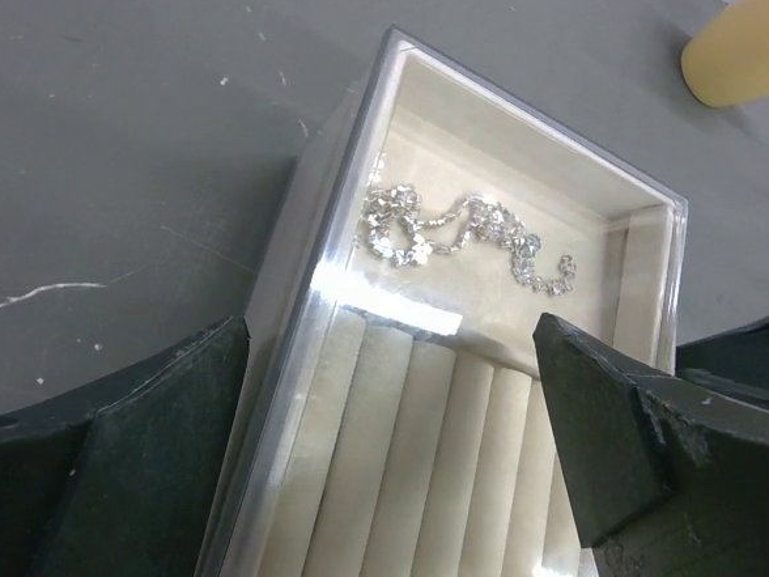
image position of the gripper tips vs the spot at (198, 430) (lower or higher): higher
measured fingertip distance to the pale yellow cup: 0.381 metres
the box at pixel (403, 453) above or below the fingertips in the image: below
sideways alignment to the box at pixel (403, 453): right: 0.005 metres
